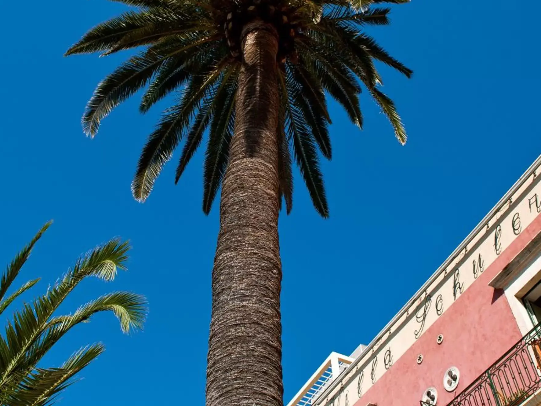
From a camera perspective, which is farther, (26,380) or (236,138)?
(236,138)

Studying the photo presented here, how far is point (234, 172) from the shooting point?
31.8 ft

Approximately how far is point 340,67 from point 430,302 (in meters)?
5.68

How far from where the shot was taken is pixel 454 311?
1412 cm

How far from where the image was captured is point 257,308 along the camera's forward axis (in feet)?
25.4

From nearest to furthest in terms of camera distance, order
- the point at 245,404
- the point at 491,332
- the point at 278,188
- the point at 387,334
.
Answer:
the point at 245,404, the point at 278,188, the point at 491,332, the point at 387,334

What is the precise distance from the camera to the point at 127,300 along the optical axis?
9.34 meters

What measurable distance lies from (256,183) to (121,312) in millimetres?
2630

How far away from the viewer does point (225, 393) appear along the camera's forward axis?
22.4 feet

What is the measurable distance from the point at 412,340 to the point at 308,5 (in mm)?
8093

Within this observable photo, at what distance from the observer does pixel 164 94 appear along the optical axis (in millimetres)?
15255

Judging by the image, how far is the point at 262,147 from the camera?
999cm

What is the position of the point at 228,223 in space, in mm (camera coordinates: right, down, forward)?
(-572, 272, 8958)

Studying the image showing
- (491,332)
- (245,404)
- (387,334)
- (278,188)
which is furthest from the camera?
(387,334)

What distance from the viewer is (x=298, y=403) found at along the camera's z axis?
65.8 ft

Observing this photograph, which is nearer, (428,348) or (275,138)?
(275,138)

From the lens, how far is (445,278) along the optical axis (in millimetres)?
14892

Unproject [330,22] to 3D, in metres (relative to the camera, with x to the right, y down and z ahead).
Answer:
(1.25, -3.80, 13.64)

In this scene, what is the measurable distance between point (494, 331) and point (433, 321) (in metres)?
2.02

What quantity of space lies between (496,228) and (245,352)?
8523 mm

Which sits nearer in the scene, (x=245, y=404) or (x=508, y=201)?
(x=245, y=404)

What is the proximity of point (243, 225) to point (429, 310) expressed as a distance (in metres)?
7.62

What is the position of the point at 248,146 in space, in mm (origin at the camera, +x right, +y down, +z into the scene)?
(-346, -872, 9970)
